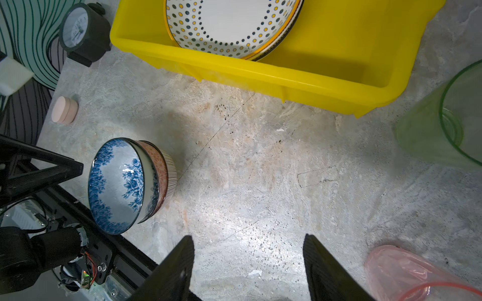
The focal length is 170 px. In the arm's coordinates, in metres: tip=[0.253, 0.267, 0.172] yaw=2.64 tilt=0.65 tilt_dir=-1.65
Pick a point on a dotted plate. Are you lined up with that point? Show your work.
Dotted plate: pixel (236, 28)
Spot straight below the gripper: (279, 198)
Gap right in the picture ~ -0.052 m
Gap up in the picture ~ 0.237 m
Picture right, in the arm's axes = (cos(yaw), sin(yaw)) = (cos(2.64), sin(2.64)) = (-0.877, 0.481)
Picture up, in the arm's axes = (-sin(yaw), cos(yaw)) = (-0.481, -0.877)
Move = gap right * picture right + gap up * picture up = -0.052 * (-0.877, 0.481) + 0.237 * (-0.481, -0.877) = (-0.068, -0.233) m
Goal = tip + move = (0.253, 0.267) + (-0.068, -0.233) = (0.185, 0.034) m
Length of the move = sqrt((-0.068)**2 + (-0.233)**2) = 0.243 m
Lined up (within 0.02 m)? 0.243 >= 0.02, so no
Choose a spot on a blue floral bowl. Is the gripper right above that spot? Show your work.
Blue floral bowl: pixel (121, 168)
Spot straight below the gripper: (279, 198)
Gap right in the picture ~ -0.241 m
Gap up in the picture ~ 0.042 m
Picture right, in the arm's axes = (cos(yaw), sin(yaw)) = (cos(2.64), sin(2.64)) = (-0.877, 0.481)
Picture up, in the arm's axes = (-sin(yaw), cos(yaw)) = (-0.481, -0.877)
Move = gap right * picture right + gap up * picture up = -0.241 * (-0.877, 0.481) + 0.042 * (-0.481, -0.877) = (0.191, -0.153) m
Goal = tip + move = (0.253, 0.267) + (0.191, -0.153) = (0.444, 0.114) m
Length of the move = sqrt(0.191**2 + (-0.153)**2) = 0.245 m
Lined up (within 0.02 m)? 0.245 >= 0.02, so no
